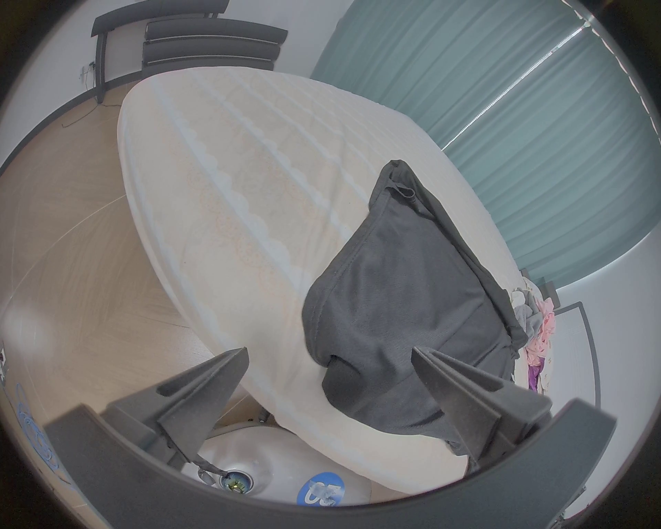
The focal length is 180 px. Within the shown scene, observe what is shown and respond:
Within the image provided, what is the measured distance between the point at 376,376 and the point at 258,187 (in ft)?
0.644

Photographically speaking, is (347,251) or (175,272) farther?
(347,251)

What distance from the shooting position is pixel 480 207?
795mm

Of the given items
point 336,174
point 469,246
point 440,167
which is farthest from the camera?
point 440,167

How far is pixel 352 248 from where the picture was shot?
175 millimetres

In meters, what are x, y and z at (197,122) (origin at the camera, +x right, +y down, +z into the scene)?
(-0.157, -0.169, 0.146)

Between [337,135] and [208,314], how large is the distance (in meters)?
0.321

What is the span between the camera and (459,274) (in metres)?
0.261

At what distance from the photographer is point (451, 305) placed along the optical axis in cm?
21.3

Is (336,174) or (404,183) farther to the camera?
(404,183)

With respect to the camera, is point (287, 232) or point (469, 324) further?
point (469, 324)

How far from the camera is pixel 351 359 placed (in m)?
0.125

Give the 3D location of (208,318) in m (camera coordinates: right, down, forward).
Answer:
(-0.086, 0.039, 0.109)

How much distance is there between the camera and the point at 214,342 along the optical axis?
11.2cm

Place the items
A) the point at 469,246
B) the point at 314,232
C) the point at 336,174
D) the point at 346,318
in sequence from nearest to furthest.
the point at 346,318 → the point at 314,232 → the point at 336,174 → the point at 469,246

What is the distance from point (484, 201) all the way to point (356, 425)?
174.9 cm

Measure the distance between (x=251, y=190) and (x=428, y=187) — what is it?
0.403m

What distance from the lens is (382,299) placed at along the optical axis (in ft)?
0.537

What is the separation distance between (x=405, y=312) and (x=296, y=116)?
330 mm

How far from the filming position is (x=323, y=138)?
24.2 cm

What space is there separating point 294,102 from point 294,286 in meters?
0.356

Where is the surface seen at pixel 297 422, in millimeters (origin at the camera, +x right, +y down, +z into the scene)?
(-23, 119, 105)

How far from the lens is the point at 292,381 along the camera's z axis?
4.30 inches
